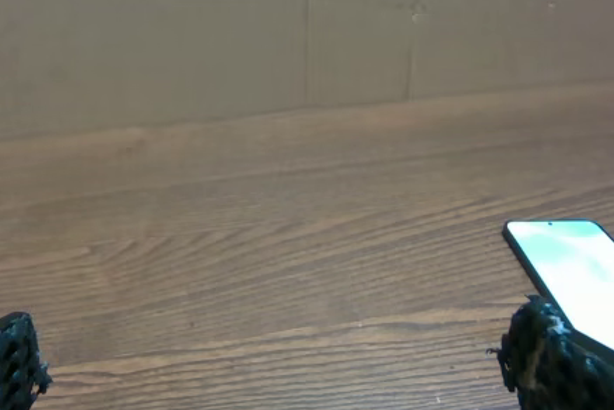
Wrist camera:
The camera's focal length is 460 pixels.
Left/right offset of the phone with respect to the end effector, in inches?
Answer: 9.2 inches right
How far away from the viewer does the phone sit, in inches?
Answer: 12.7 inches
